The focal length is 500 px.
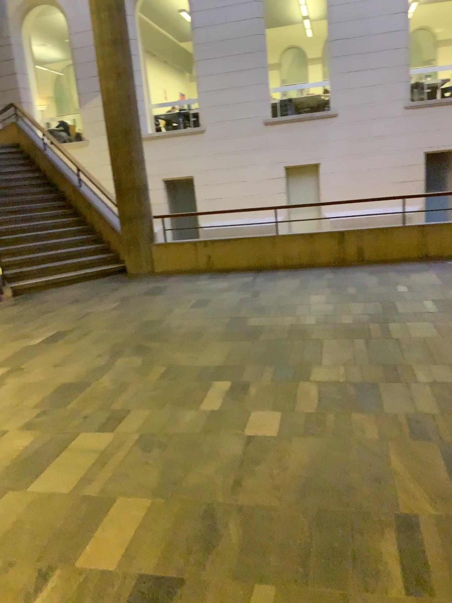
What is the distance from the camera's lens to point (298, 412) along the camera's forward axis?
122 inches

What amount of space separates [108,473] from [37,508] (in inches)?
14.7

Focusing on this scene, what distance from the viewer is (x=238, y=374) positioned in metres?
3.77

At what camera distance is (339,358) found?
389cm

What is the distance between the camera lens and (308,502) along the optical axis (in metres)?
2.26

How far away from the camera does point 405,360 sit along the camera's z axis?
12.2 ft

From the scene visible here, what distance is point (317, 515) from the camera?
2.17 m

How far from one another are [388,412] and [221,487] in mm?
1160

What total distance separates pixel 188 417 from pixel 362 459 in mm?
1126

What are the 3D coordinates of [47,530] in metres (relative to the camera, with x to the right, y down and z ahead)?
(-0.79, 1.05, 2.23)

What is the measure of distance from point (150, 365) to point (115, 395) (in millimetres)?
571

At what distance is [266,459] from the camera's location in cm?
262

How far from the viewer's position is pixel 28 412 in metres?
3.44

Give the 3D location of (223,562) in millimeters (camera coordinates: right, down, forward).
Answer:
(-5, 1044, 1953)

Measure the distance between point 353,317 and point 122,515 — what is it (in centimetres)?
315

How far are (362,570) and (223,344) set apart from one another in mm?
2701

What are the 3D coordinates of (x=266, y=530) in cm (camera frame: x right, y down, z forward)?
(17, 99, 211)

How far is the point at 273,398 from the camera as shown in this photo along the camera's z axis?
332cm
